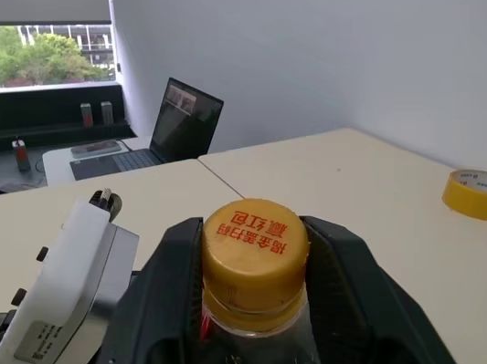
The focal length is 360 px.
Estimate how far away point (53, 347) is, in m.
0.097
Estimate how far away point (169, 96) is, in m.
0.897
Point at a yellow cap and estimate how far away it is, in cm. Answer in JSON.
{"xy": [256, 246], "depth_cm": 8.4}
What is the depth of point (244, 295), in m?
0.081
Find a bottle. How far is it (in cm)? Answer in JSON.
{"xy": [259, 362], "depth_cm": 9.7}
